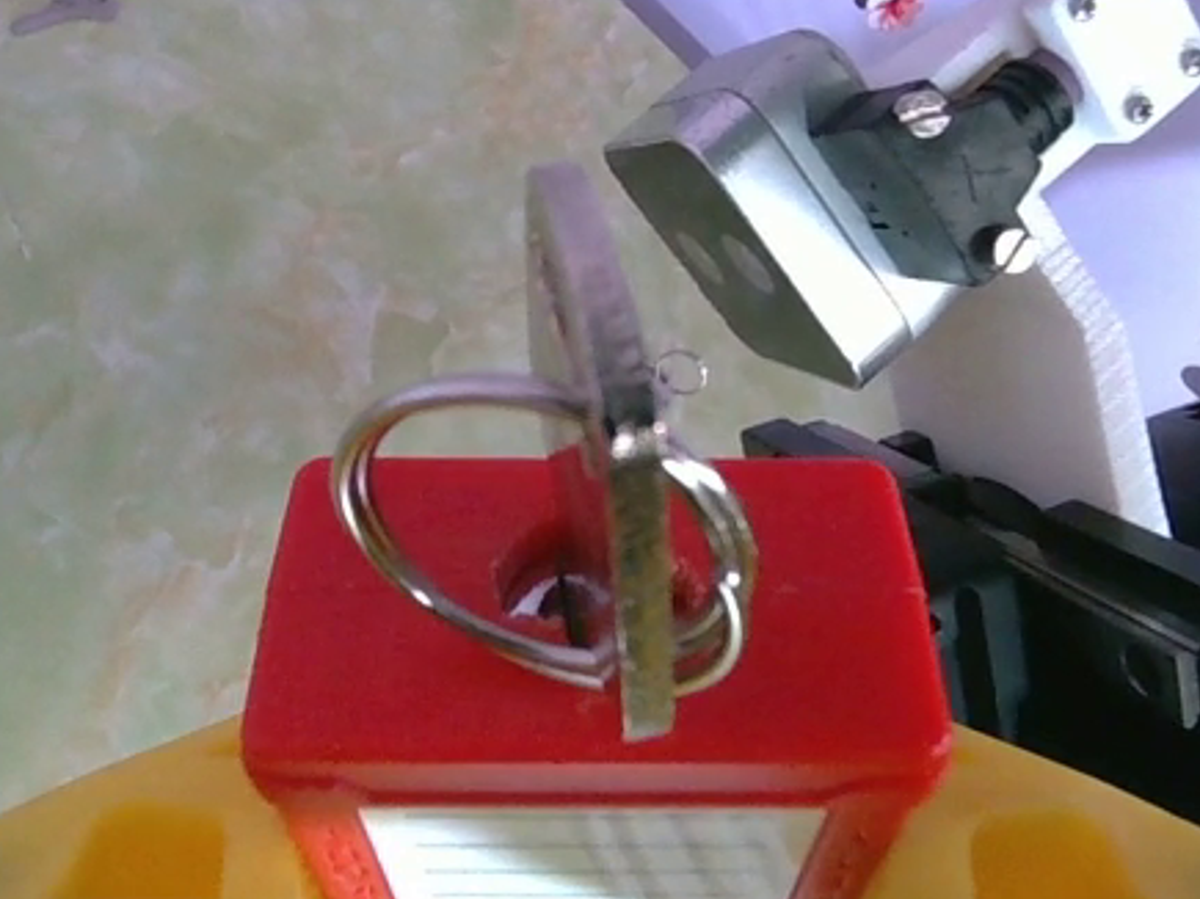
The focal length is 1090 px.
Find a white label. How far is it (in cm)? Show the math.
Location: (481, 878)
Endpoints: (387, 879), (795, 879)
Span in pixels = 795 - 387 = 408 px
Real span ~ 2.7 cm
Depth = focal length * real span / span in pixels = 1090 * 2.7 / 408 = 7.2 cm
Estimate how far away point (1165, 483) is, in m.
0.162
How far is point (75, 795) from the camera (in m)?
0.071
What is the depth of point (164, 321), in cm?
37.1
